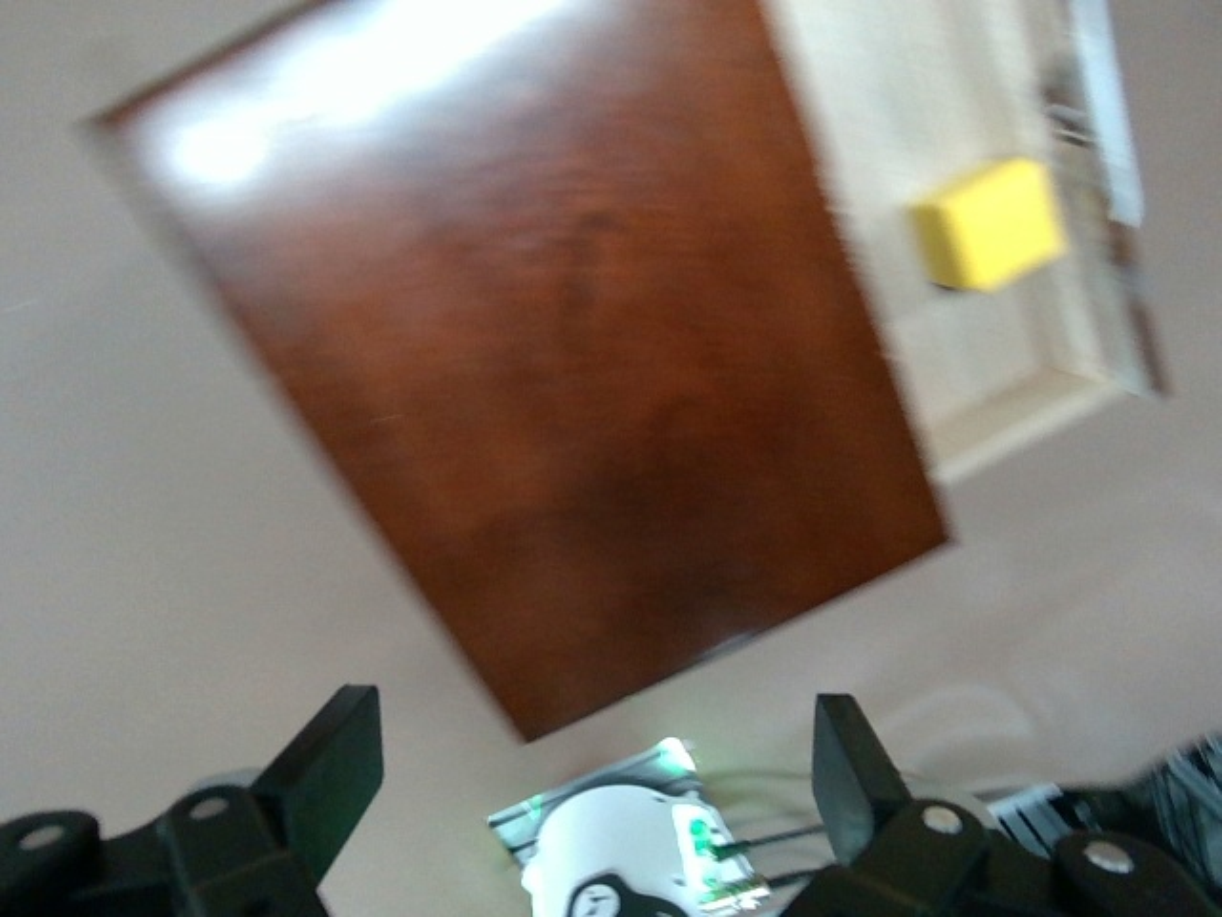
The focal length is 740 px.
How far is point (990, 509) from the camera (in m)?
0.62
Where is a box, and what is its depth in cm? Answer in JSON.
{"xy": [535, 365], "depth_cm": 32.5}
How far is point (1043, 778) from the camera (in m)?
0.73
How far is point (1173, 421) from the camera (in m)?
0.60
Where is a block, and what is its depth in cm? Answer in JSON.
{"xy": [988, 224], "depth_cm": 41.1}
